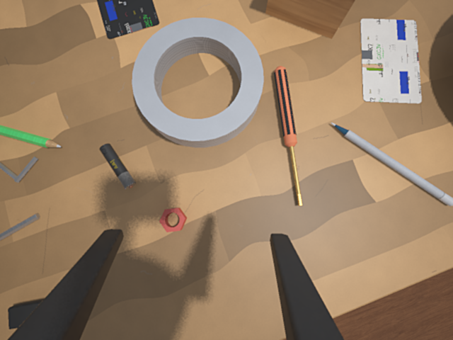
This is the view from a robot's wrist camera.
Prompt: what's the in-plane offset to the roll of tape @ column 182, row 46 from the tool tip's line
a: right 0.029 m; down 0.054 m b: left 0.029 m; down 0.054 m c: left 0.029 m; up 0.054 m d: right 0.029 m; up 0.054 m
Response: c

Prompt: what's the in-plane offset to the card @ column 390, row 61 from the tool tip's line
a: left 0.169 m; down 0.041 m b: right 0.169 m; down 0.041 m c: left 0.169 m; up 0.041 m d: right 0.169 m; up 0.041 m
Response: d

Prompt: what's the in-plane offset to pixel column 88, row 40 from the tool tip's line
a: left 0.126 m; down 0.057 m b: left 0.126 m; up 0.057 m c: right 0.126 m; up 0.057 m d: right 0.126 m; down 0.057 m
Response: b

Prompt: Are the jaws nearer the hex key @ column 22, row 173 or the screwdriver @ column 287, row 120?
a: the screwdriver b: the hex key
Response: a

